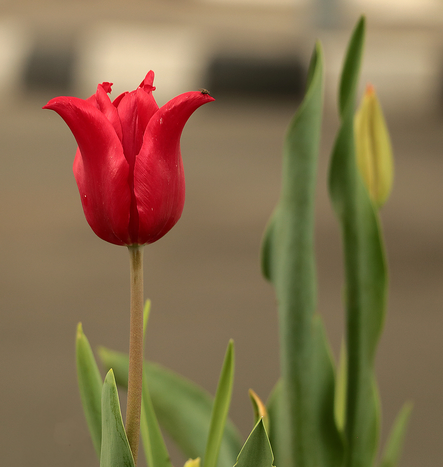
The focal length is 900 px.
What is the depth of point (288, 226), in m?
0.481
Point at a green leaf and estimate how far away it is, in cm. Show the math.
Pixel: (89, 387)
Edge pixels: (80, 323), (99, 457)
Span in the image = √((99 - 80)² + (457 - 323)²) = 135 px
Actual span ≈ 6.3 cm
Distance = focal length × actual span / span in the image = 900 × 6.3 / 135 = 42.0 cm
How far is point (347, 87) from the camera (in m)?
0.494
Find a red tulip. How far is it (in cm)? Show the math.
Pixel: (128, 160)
Edge pixels: (112, 83), (135, 243)
Span in the image = √((135 - 112)² + (243 - 83)²) = 162 px
Actual span ≈ 6.1 cm
Distance = focal length × actual span / span in the image = 900 × 6.1 / 162 = 33.9 cm
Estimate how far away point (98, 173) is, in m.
0.334
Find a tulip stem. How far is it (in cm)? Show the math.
Pixel: (134, 349)
Edge pixels: (134, 463), (136, 245)
Span in the image = √((136 - 134)² + (463 - 245)²) = 218 px
Actual span ≈ 8.3 cm
Distance = focal length × actual span / span in the image = 900 × 8.3 / 218 = 34.3 cm
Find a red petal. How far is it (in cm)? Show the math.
Pixel: (163, 167)
Edge pixels: (148, 242), (178, 96)
Span in the image = √((178 - 148)² + (242 - 96)²) = 149 px
Actual span ≈ 5.6 cm
Distance = focal length × actual span / span in the image = 900 × 5.6 / 149 = 33.8 cm
